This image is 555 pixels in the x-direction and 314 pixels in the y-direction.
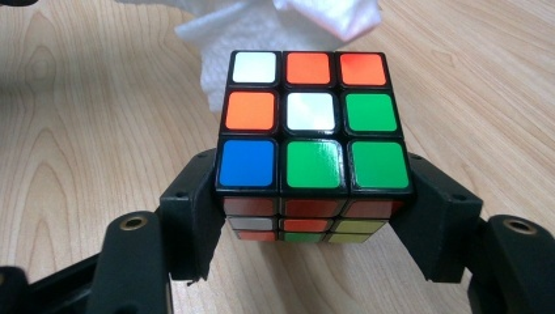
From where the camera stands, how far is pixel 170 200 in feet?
0.205

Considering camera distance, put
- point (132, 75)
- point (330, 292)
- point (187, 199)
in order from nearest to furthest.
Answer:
point (187, 199) → point (330, 292) → point (132, 75)

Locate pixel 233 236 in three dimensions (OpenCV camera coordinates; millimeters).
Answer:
(-22, 40, 144)

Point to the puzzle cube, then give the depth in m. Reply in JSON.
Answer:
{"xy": [313, 140], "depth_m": 0.074}

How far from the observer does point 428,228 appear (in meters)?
0.065

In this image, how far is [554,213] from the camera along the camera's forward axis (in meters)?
0.146

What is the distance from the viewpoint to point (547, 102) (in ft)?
0.614

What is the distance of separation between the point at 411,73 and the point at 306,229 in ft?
0.538

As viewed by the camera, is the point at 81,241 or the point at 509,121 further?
the point at 509,121

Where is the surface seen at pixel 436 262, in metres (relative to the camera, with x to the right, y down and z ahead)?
(0.036, 0.024, 0.064)

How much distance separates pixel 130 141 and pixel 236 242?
95 millimetres

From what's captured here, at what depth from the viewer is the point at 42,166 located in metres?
0.169

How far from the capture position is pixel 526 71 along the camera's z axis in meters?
0.204

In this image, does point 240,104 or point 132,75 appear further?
point 132,75

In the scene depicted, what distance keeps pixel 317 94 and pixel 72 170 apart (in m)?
0.159

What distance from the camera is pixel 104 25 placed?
0.812ft

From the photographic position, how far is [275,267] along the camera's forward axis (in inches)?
5.32

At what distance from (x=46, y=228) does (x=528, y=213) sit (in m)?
0.251
